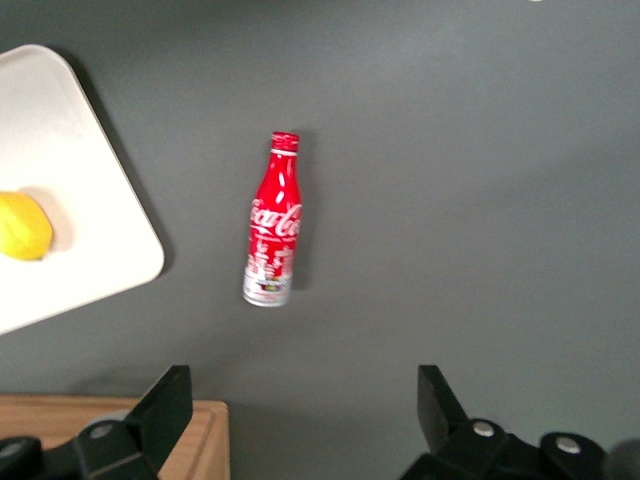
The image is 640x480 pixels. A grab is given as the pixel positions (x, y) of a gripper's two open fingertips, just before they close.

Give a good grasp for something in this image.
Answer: [[243, 213], [309, 222]]

